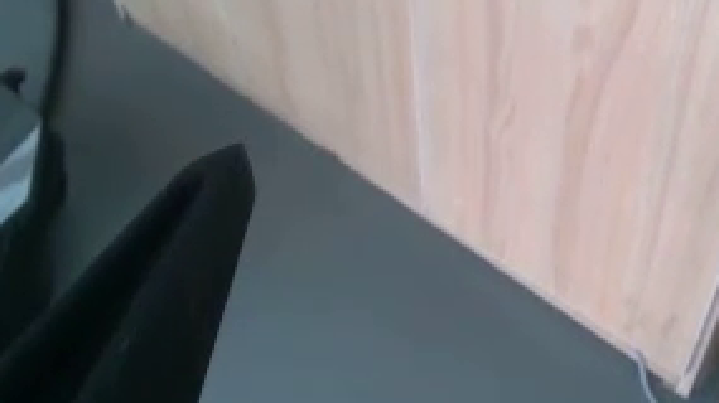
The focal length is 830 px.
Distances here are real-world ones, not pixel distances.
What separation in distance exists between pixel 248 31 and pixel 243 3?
0.156 ft

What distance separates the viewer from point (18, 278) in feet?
3.618

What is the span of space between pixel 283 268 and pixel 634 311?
0.499 meters

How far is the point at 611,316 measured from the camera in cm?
97.4

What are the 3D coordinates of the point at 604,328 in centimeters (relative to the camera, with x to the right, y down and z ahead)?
(30.6, 16.0, 99.9)

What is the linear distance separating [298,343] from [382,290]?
131 millimetres

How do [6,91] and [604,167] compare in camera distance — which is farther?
[6,91]

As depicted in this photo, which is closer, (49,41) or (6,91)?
(6,91)

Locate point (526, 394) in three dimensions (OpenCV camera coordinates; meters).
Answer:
(0.213, 0.245, 1.031)

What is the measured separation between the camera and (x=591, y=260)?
0.938 m

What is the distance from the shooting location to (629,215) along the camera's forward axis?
2.766ft

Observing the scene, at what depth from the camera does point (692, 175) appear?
0.747 meters

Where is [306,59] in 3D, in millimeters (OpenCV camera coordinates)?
(-62, -185, 1120)

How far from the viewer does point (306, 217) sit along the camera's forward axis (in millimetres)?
1250

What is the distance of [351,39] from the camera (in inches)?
40.05

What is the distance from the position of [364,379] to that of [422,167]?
280mm

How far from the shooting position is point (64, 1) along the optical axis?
5.278 feet

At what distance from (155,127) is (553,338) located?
0.719 metres

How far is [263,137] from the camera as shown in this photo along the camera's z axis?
4.424ft

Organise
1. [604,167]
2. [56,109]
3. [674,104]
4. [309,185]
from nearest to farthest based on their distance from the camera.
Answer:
[674,104] < [604,167] < [309,185] < [56,109]

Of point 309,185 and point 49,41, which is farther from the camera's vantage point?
point 49,41

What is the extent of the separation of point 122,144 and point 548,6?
0.825m

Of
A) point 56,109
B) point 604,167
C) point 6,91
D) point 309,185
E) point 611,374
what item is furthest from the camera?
point 56,109
